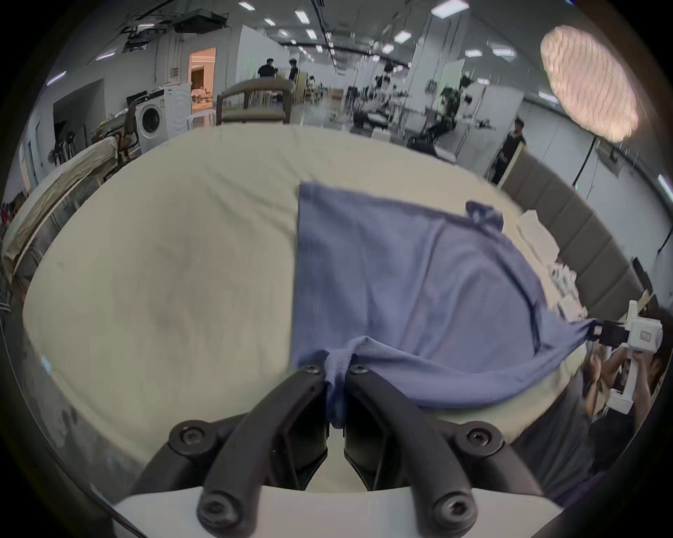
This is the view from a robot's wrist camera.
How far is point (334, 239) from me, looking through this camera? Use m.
~0.300 m

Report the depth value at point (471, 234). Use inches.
~16.1 in

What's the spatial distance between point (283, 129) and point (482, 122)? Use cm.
~264.4 cm

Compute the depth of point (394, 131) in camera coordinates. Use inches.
~130.7 in

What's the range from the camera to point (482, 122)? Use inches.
~64.1 in

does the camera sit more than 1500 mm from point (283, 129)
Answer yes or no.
no

